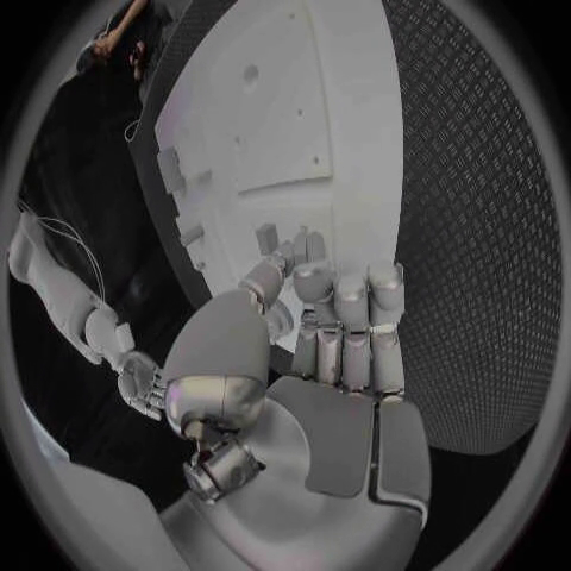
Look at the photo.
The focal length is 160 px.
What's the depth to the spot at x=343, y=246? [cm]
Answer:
13.2 centimetres from the camera.
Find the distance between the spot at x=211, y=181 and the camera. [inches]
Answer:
I'd say 7.1 inches.
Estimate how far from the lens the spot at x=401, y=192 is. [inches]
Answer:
Depth: 3.4 inches.
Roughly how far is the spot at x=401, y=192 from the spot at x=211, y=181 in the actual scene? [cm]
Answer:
Roughly 20.9 centimetres in a straight line.
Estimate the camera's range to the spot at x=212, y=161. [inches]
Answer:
I'd say 6.3 inches.
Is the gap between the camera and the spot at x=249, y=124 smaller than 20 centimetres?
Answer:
Yes
